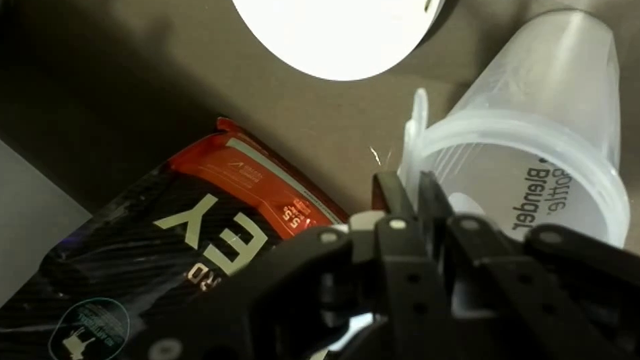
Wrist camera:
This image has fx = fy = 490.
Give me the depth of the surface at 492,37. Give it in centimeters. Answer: Around 34.5 centimeters.
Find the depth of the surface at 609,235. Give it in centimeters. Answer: About 19.0 centimeters from the camera.
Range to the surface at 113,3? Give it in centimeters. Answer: It's 52.5 centimeters away.
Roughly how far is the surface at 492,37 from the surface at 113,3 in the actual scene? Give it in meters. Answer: They're about 0.400 meters apart.
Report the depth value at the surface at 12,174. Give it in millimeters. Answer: 599 millimeters.
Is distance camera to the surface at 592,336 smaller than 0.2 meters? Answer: yes
